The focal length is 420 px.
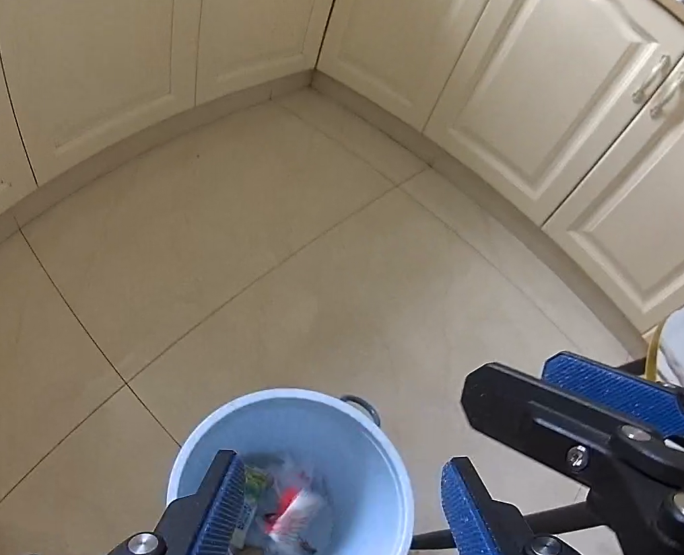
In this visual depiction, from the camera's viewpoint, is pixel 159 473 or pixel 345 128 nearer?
pixel 159 473

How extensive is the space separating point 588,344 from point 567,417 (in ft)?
3.63

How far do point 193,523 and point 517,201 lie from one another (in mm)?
1173

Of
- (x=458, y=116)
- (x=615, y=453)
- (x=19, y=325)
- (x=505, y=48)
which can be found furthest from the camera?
(x=458, y=116)

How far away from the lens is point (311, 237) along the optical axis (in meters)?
0.97

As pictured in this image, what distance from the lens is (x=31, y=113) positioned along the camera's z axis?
2.137 ft

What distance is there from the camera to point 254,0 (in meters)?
0.90

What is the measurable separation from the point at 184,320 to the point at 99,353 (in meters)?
0.17

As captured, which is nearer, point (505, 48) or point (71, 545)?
point (71, 545)

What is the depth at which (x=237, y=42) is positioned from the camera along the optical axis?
0.98m

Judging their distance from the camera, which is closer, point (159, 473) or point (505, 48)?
point (159, 473)

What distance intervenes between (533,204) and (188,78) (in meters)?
0.93

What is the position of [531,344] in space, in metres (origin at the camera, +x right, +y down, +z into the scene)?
(0.449, 0.145, 0.955)

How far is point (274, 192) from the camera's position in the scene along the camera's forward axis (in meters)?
1.02

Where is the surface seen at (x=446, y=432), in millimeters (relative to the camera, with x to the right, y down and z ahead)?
(200, 288, 769)

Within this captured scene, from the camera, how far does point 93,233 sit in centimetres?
85.3

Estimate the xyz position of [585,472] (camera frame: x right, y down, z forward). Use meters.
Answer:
(0.055, 0.041, 0.079)

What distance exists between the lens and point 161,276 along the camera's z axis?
83.0cm

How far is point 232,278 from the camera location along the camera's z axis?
862 mm

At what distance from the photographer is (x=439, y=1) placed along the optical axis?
91.2 centimetres

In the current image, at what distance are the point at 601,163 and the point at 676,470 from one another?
1.02 metres

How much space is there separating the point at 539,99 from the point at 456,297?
52.8 cm

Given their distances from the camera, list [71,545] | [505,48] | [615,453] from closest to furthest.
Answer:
[615,453] < [71,545] < [505,48]
